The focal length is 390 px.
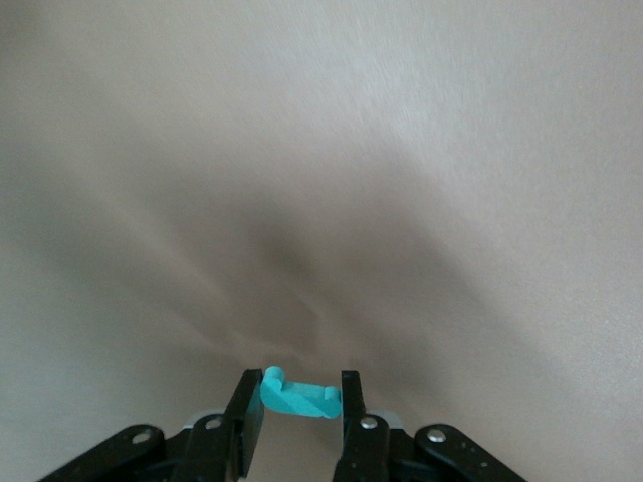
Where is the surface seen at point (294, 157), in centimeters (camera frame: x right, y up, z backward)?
(-1.2, 3.6, -15.9)

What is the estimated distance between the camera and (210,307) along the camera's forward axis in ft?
0.59

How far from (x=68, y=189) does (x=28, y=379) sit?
4.06 inches

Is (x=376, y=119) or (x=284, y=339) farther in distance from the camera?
(x=284, y=339)

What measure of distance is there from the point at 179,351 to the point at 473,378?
138 millimetres

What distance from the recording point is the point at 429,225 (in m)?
0.16

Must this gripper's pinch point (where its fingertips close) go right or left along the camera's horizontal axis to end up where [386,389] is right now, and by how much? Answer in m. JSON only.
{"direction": "right", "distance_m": 0.039}

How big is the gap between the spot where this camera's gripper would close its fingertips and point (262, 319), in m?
0.04

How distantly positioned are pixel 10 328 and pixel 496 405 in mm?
237

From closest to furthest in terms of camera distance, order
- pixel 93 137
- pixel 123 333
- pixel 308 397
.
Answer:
1. pixel 308 397
2. pixel 93 137
3. pixel 123 333

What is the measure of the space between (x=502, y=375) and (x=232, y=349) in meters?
0.12

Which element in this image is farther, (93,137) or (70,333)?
(70,333)

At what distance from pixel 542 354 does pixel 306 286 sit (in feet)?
0.35

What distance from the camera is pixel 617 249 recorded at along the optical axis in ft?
0.52

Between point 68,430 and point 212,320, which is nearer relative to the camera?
point 212,320

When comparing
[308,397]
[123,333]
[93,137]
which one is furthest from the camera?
[123,333]

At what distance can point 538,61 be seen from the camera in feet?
0.47

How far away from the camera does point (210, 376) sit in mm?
187

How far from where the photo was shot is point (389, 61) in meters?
0.15

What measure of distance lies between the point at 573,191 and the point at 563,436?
0.11 metres

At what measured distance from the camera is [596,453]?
0.18m

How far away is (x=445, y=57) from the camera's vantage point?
0.15m

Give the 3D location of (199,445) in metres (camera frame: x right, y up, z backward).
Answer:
(-0.034, -0.054, -0.103)

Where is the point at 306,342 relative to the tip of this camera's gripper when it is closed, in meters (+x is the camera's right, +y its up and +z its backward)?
(0.002, 0.017, -0.015)

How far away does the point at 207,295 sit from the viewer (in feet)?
0.58

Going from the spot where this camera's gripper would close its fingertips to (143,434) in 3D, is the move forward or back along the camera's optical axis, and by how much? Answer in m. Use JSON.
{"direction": "back", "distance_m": 0.056}

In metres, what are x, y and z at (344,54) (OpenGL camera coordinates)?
(0.007, 0.073, -0.149)
